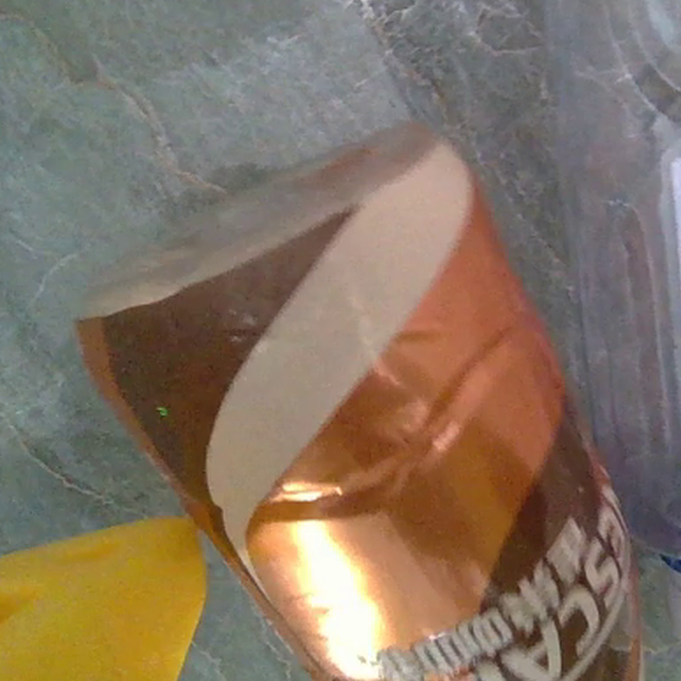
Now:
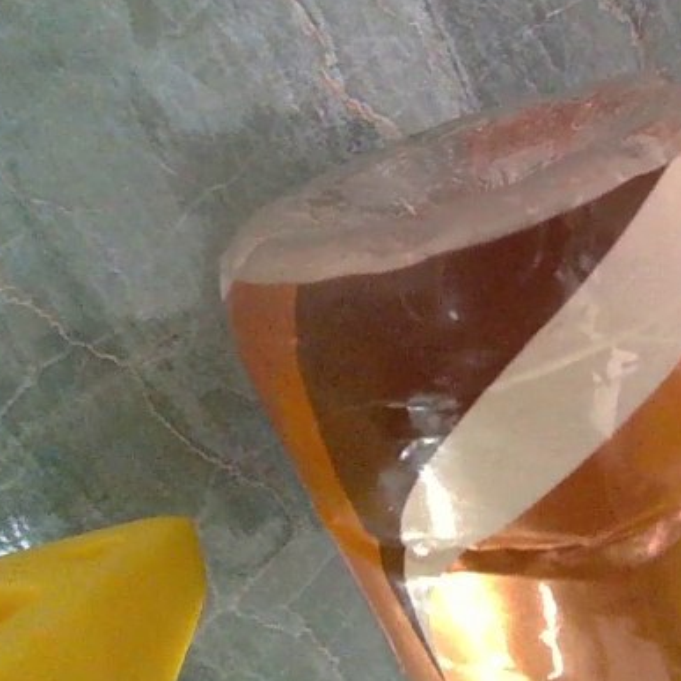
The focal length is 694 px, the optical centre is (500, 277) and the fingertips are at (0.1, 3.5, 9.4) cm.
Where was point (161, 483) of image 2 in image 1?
[39, 516]
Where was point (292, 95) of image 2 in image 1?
[131, 174]
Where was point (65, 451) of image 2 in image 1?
out of view
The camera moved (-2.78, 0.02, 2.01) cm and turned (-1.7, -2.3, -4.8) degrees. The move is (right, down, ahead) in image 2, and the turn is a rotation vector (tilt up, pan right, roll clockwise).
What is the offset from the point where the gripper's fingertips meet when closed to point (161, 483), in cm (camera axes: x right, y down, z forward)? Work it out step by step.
Match in image 1: (39, 516)
Lens distortion: small
With the camera's turn undone = (39, 516) rotated by (1.7, 2.3, 4.8) degrees = (65, 451)
Disparity in x = 65 − 161 = -96 px
Pixels from centre = 65 − 500 = -435 px
Depth = (focal length × move right − pixels from centre × move ahead) / disparity = (694 × (-2.78) − (-435) × 2.01) / (-96) = (-1929.32 − (-874.35)) / (-96) = -1054.97 / (-96) = 11.0 cm
Right of the camera = (x − centre x) × depth / focal length = (161 − 500) × 11.0 / 694 = -5.4 cm
Down from the camera = (y − centre y) × depth / focal length = (483 − 277) × 11.0 / 694 = 3.3 cm
From the fingertips = (right, down, depth) − fingertips = (-5.4, 3.3, 11.0) − (0.1, 3.5, 9.4) = (-5.5, -0.2, 1.6) cm
Between the fingers? no
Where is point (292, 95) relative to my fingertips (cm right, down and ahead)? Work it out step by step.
Match in image 1: (131, 174)
Lens distortion: small
With the camera's turn undone = (131, 174) rotated by (1.7, 2.3, 4.8) degrees = (175, 126)
Disparity in x = 175 − 292 = -117 px
Pixels from centre = 175 − 500 = -325 px
Depth = (focal length × move right − pixels from centre × move ahead) / disparity = (694 × (-2.78) − (-325) × 2.01) / (-117) = (-1929.32 − (-653.25)) / (-117) = -1276.07 / (-117) = 10.9 cm
Right of the camera = (x − centre x) × depth / focal length = (292 − 500) × 10.9 / 694 = -3.3 cm
Down from the camera = (y − centre y) × depth / focal length = (95 − 277) × 10.9 / 694 = -2.9 cm
From the fingertips = (right, down, depth) − fingertips = (-3.3, -2.9, 10.9) − (0.1, 3.5, 9.4) = (-3.4, -6.4, 1.5) cm
Between the fingers? no
